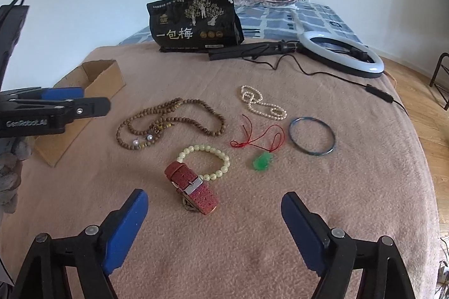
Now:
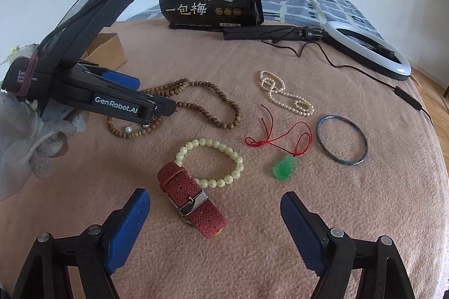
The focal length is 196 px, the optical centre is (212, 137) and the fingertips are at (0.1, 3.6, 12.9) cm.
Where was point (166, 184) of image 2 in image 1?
[172, 175]
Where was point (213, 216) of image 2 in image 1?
[208, 196]
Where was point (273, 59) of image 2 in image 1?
[252, 74]
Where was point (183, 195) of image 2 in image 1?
[185, 180]
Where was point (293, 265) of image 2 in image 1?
[276, 235]
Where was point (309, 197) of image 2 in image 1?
[284, 182]
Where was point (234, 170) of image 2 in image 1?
[223, 166]
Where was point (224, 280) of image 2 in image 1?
[222, 251]
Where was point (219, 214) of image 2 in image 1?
[212, 193]
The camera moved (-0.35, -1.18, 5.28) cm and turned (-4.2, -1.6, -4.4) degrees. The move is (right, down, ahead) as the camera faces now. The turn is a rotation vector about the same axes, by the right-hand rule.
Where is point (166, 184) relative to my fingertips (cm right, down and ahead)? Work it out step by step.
Match in image 1: (172, 175)
Lens distortion: small
Corrected for the turn = (172, 175) rotated by (4.2, 1.6, 4.4) degrees = (176, 157)
Disparity in y = 157 − 184 = -27 px
Pixels from centre = 157 − 137 = 20 px
Depth = (focal length × move down − pixels from centre × move ahead) / disparity = (196 × (-1.18) − 20 × 5.28) / (-27) = (-231.28 − 105.6) / (-27) = -336.88 / (-27) = 12.5 cm
Right of the camera ≈ -3.1 cm
Down from the camera ≈ 3.1 cm
Offset = (right, down, depth) − fingertips = (-3.1, 3.1, 12.5) − (0.1, 3.6, 12.9) = (-3.2, -0.5, -0.4) cm
Is that point where the fingertips would close? maybe
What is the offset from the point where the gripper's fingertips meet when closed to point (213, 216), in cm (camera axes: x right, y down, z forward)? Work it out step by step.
Match in image 1: (208, 196)
Lens distortion: too large to triangulate
Depth by eye ≈ 11.7 cm
Right of the camera ≈ 0.0 cm
Down from the camera ≈ 5.0 cm
Offset = (right, down, depth) − fingertips = (0.0, 5.0, 11.7) − (0.1, 3.6, 12.9) = (-0.1, 1.4, -1.2) cm
Is that point where the fingertips would close? maybe
